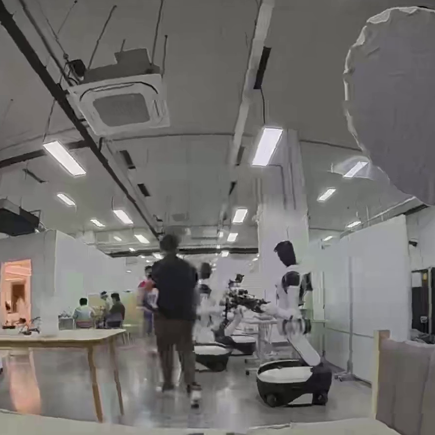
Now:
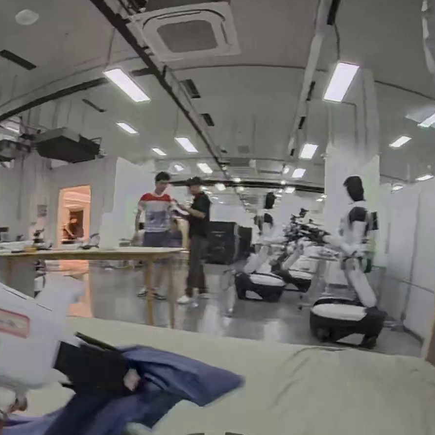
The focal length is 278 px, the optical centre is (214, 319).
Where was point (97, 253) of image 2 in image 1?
[38, 341]
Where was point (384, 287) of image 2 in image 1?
[326, 341]
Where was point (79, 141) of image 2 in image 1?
[19, 214]
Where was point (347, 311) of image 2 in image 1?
[293, 374]
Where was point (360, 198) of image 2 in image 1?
[292, 262]
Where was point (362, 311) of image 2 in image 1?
[307, 371]
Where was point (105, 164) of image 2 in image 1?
[44, 238]
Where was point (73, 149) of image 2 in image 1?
[13, 222]
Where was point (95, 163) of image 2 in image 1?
[35, 236]
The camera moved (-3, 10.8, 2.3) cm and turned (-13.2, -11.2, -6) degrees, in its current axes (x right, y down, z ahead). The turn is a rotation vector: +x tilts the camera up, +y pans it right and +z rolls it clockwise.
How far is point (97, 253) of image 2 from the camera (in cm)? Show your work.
Match in image 1: (38, 341)
Lens distortion: too large to triangulate
Depth by eye ≈ 195.1 cm
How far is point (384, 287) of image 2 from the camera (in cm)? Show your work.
Match in image 1: (326, 341)
Lens distortion: too large to triangulate
Depth by eye ≈ 345.0 cm
